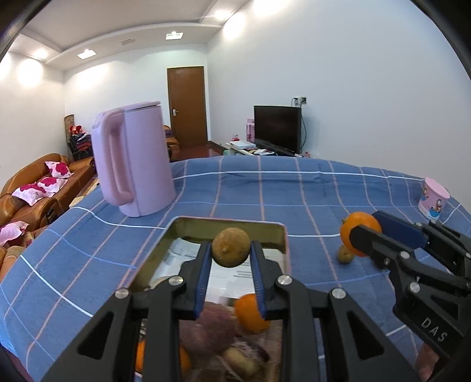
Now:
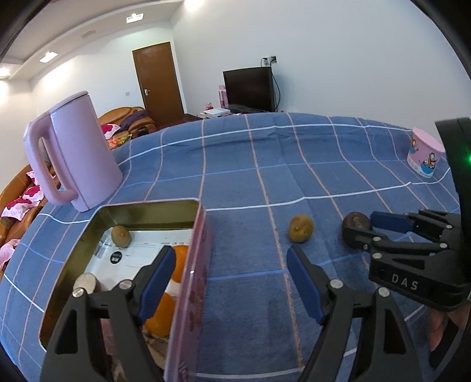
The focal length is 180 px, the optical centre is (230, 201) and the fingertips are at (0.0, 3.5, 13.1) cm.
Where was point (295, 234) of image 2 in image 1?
[344, 257]
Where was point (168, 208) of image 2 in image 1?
[251, 228]
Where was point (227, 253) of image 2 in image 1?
[296, 268]
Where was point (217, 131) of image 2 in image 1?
[271, 169]
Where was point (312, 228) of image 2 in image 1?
[354, 254]
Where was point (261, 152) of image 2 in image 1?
[307, 193]
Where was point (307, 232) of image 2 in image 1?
[352, 256]
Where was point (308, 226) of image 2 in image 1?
[352, 252]
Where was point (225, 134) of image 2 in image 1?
[278, 173]
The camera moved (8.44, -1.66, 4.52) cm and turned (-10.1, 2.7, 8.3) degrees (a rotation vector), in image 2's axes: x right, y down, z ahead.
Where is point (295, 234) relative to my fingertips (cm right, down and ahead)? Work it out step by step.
Same point in image 1: (344, 257)
Lens distortion: too large to triangulate
Depth: about 16.4 cm
Right of the camera: about 6.3 cm
Down from the camera: about 3.3 cm
From the fingertips = (right, down, depth) - fingertips = (6.3, 3.3, 16.4) - (0.0, 3.5, 13.1) = (6.3, -0.2, 3.3) cm
Would closing now pinch that exact spot? no
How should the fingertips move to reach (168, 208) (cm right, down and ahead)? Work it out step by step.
Same point in image 1: (251, 228)
Lens distortion: small
Corrected for the turn = (251, 228) rotated by (10.1, -2.7, -8.3) degrees = (244, 193)
Disparity in x = 244 - 168 = 76 px
Pixels from centre = 244 - 230 = 14 px
Depth = (focal length * move right - pixels from centre * move ahead) / disparity = (180 * 8.44 - 14 * 4.52) / 76 = (1519.2 - 63.28) / 76 = 1455.92 / 76 = 19.2 cm
Right of the camera: about -6.9 cm
Down from the camera: about 0.9 cm
From the fingertips = (right, down, depth) - fingertips = (-6.9, 0.9, 19.2) - (0.0, 3.5, 13.1) = (-6.9, -2.6, 6.1) cm
Would closing now pinch that exact spot? no
